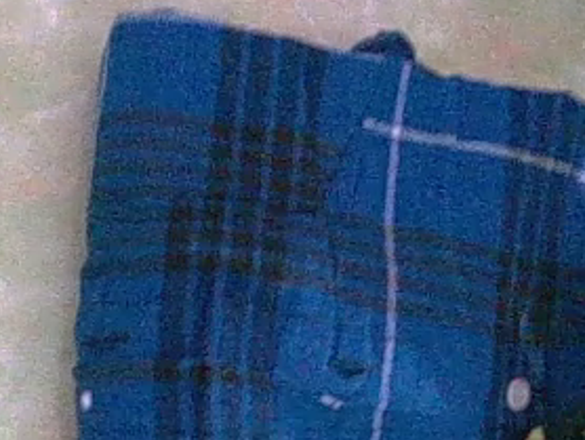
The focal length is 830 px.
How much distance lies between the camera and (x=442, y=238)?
0.296 m

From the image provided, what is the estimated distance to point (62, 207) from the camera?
303 mm

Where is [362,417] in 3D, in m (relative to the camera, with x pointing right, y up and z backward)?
(0.024, -0.067, -0.273)

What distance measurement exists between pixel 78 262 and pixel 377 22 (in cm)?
18.3

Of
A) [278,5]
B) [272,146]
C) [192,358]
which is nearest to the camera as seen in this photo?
[192,358]

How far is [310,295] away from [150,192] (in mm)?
63

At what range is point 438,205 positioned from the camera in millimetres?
300

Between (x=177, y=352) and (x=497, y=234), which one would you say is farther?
(x=497, y=234)

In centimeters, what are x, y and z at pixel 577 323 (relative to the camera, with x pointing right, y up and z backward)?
(10.8, -3.9, -31.1)

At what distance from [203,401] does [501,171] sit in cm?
14.1

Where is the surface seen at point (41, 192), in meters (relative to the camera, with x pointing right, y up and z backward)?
(-0.091, 0.010, -0.302)

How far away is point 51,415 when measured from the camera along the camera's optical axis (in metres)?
0.275

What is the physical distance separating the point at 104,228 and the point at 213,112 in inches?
2.14

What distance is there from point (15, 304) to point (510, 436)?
18.3 cm

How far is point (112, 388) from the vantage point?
25.1cm

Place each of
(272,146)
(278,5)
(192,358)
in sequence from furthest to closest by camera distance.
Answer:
(278,5) → (272,146) → (192,358)

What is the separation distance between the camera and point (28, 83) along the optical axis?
0.315 meters

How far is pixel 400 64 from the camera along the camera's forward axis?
311 millimetres

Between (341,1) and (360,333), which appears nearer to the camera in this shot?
(360,333)

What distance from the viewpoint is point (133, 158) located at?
281 millimetres

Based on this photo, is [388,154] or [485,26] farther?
[485,26]

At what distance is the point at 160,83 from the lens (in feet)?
0.949

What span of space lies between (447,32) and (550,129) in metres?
0.099
